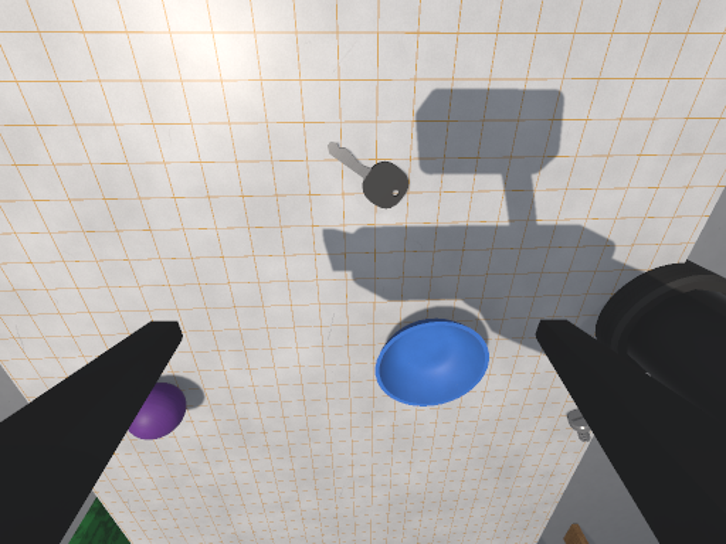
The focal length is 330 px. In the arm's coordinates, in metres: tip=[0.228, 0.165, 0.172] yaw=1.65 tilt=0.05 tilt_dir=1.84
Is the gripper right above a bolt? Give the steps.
Bolt: pixel (579, 425)
Going straight down, the gripper lands at: (350, 203)
Offset right in the picture ≈ 0.201 m
Offset up in the picture ≈ -0.201 m
Picture right, in the arm's axes = (cos(yaw), sin(yaw)) = (cos(1.65), sin(1.65)) = (-0.079, 0.997)
Picture up, in the arm's axes = (-sin(yaw), cos(yaw)) = (-0.997, -0.079)
Move = offset right × picture right + offset up × picture up = 0.201 × (-0.079, 0.997) + (-0.201) × (-0.997, -0.079) = (0.185, 0.216) m
Target = tip + move = (0.228, 0.165) + (0.185, 0.216) = (0.413, 0.381) m
Length of the move = √(0.185² + 0.216²) = 0.284 m
Lined up (within 0.02 m)? 0.284 ≥ 0.02, so no
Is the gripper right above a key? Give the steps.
Key: pixel (375, 177)
Going straight down, the gripper lands at: (350, 203)
Offset right in the picture ≈ 0.014 m
Offset up in the picture ≈ 0.016 m
Picture right, in the arm's axes = (cos(yaw), sin(yaw)) = (cos(1.65), sin(1.65)) = (-0.079, 0.997)
Picture up, in the arm's axes = (-sin(yaw), cos(yaw)) = (-0.997, -0.079)
Move = offset right × picture right + offset up × picture up = 0.014 × (-0.079, 0.997) + 0.016 × (-0.997, -0.079) = (-0.017, 0.013) m
Target = tip + move = (0.228, 0.165) + (-0.017, 0.013) = (0.211, 0.178) m
Length of the move = √((-0.017)² + 0.013²) = 0.021 m
Lined up (within 0.02 m)? 0.021 ≥ 0.02, so no
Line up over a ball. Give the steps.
Ball: pixel (159, 412)
Going straight down, the gripper lands at: (350, 203)
Offset right in the picture ≈ -0.138 m
Offset up in the picture ≈ -0.141 m
Picture right, in the arm's axes = (cos(yaw), sin(yaw)) = (cos(1.65), sin(1.65)) = (-0.079, 0.997)
Picture up, in the arm's axes = (-sin(yaw), cos(yaw)) = (-0.997, -0.079)
Move = offset right × picture right + offset up × picture up = -0.138 × (-0.079, 0.997) + (-0.141) × (-0.997, -0.079) = (0.151, -0.126) m
Target = tip + move = (0.228, 0.165) + (0.151, -0.126) = (0.379, 0.039) m
Length of the move = √(0.151² + (-0.126)²) = 0.197 m
Lined up before the move (within 0.02 m)? 0.197 ≥ 0.02, so no
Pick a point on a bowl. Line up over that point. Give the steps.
Bowl: pixel (431, 363)
Going straight down, the gripper lands at: (350, 203)
Offset right in the picture ≈ 0.063 m
Offset up in the picture ≈ -0.130 m
Picture right, in the arm's axes = (cos(yaw), sin(yaw)) = (cos(1.65), sin(1.65)) = (-0.079, 0.997)
Picture up, in the arm's axes = (-sin(yaw), cos(yaw)) = (-0.997, -0.079)
Move = offset right × picture right + offset up × picture up = 0.063 × (-0.079, 0.997) + (-0.130) × (-0.997, -0.079) = (0.125, 0.073) m
Target = tip + move = (0.228, 0.165) + (0.125, 0.073) = (0.353, 0.238) m
Length of the move = √(0.125² + 0.073²) = 0.145 m
Lined up before the move (within 0.02 m)? 0.145 ≥ 0.02, so no
